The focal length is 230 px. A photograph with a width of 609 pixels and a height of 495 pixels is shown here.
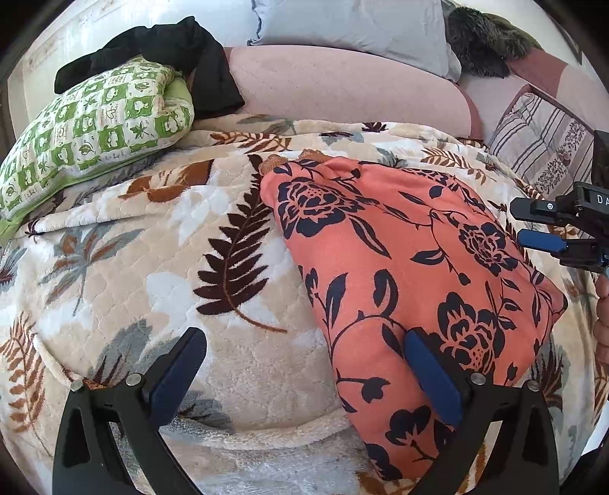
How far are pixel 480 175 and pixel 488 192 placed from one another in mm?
52

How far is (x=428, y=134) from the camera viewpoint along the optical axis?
0.43 metres

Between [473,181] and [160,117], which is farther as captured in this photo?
[473,181]

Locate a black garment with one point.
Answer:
(171, 48)

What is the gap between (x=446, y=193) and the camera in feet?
0.69

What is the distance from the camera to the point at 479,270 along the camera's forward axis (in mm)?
147

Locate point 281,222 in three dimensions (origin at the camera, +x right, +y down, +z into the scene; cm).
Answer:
(-1.7, -3.2, 18.4)

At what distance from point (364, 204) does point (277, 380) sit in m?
0.14

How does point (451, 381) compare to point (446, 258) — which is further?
point (446, 258)

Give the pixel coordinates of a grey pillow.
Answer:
(350,27)

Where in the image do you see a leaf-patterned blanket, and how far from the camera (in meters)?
(152, 267), 0.185 meters

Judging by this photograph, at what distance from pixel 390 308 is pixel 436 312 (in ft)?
0.10

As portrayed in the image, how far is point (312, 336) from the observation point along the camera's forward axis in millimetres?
162

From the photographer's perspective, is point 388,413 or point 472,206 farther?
point 472,206

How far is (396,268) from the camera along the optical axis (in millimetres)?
128

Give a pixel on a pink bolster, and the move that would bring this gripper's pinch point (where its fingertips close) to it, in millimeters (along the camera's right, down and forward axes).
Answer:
(343, 87), offset (81, -390, 242)

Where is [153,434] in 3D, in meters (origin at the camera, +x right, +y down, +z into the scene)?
(-0.040, 0.046, 0.040)

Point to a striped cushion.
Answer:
(541, 141)

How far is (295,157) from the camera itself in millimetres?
291

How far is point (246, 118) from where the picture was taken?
365 millimetres

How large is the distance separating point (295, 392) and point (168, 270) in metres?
0.15

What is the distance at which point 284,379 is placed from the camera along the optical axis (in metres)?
0.14

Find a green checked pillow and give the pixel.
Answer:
(86, 133)
